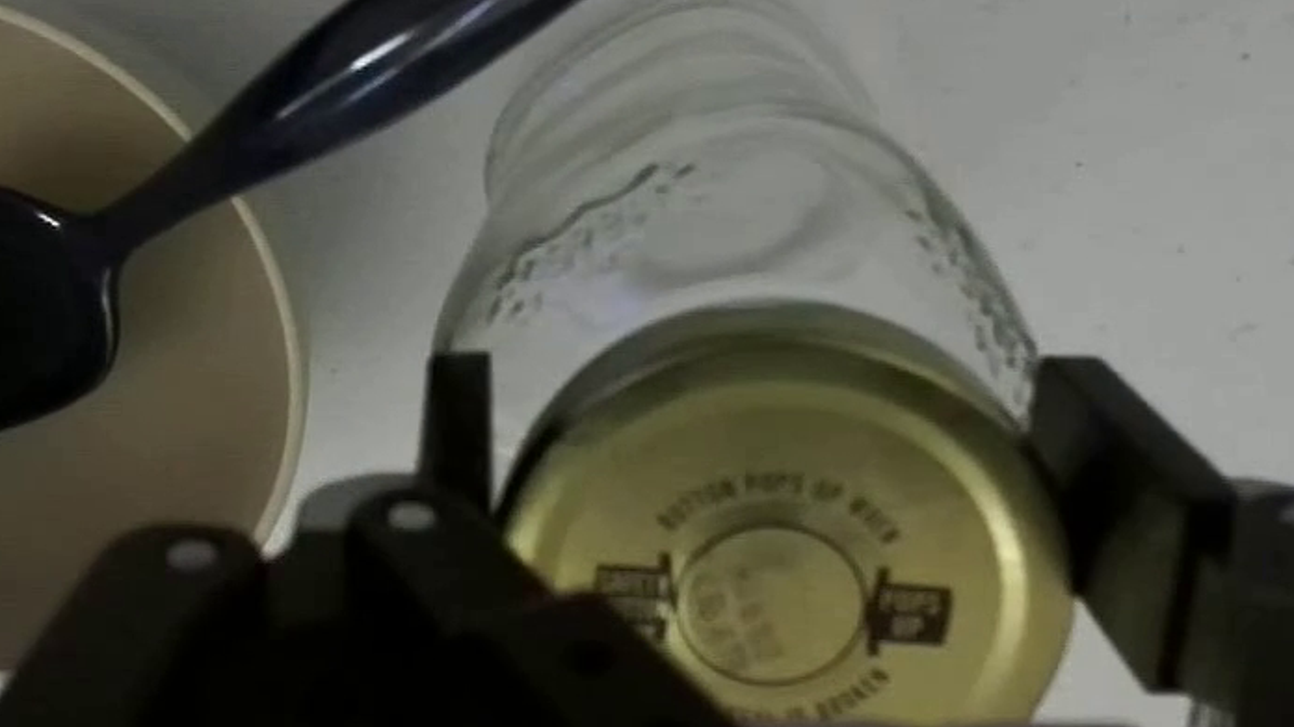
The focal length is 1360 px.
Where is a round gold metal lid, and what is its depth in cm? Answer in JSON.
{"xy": [774, 478], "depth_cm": 14.8}
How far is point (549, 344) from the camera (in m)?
0.17
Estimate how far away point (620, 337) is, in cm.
16.5
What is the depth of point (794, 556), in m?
0.15
